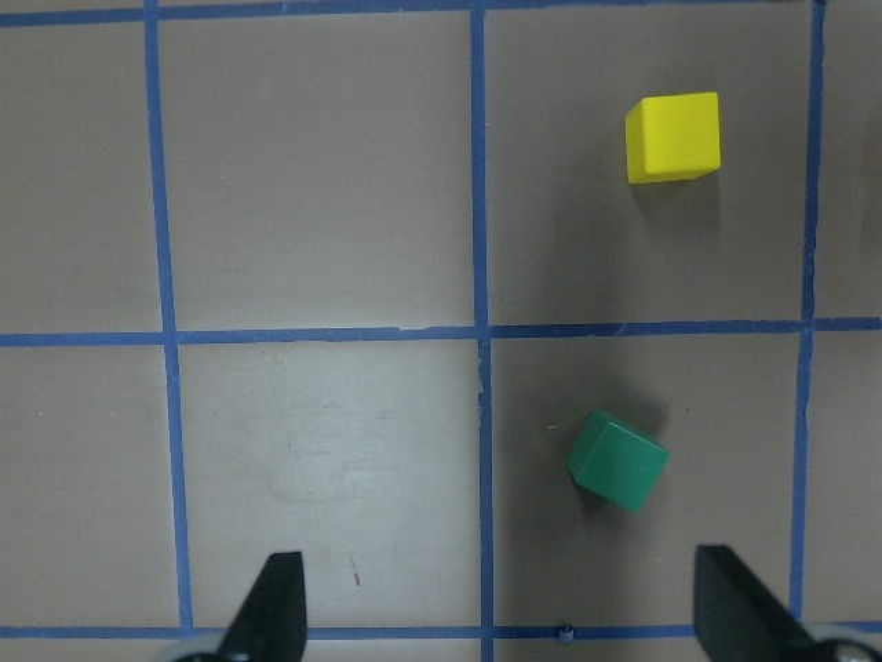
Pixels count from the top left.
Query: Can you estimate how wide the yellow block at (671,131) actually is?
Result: 6.0 cm.
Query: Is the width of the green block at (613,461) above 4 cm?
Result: Yep.
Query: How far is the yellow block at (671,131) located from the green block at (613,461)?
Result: 22.1 cm.
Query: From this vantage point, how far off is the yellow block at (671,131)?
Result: 41.4 cm.
